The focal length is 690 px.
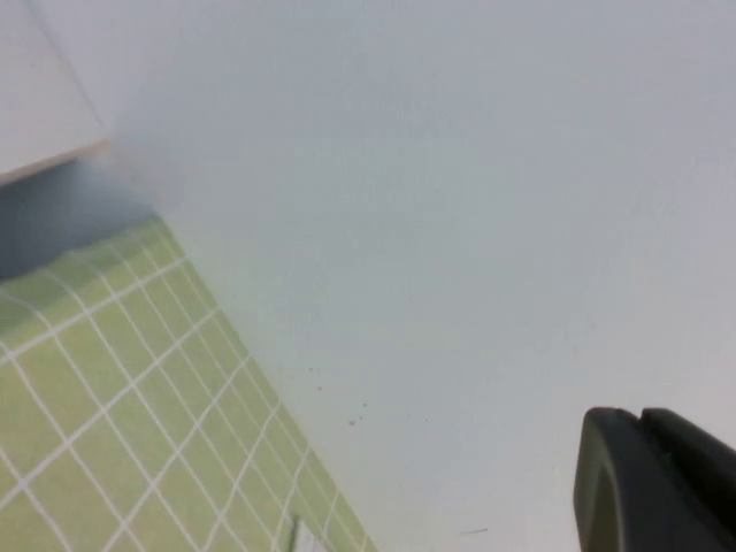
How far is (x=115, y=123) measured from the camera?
543 mm

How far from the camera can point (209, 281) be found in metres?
0.571

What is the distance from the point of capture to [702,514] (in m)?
0.079

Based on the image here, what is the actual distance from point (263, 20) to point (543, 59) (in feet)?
0.667

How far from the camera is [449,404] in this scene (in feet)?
1.946

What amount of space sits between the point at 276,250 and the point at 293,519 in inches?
8.14

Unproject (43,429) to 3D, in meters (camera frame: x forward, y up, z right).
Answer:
(0.313, -0.064, -0.143)

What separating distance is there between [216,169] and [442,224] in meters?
0.182

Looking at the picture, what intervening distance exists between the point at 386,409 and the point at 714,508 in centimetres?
51.9

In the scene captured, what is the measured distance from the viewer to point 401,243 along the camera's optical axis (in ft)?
1.814

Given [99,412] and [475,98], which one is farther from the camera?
[475,98]

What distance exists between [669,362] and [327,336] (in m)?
0.283

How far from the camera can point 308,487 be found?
56.2 cm

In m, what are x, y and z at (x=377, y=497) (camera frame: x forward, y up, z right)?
(0.622, -0.189, 0.012)

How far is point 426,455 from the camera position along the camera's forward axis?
60.9cm

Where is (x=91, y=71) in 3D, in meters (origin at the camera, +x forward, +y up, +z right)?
(0.533, 0.163, -0.207)

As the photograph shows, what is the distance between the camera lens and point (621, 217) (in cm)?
53.5

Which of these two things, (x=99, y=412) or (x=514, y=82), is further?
(x=514, y=82)

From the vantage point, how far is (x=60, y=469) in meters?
0.310

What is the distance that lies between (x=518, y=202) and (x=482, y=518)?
286mm
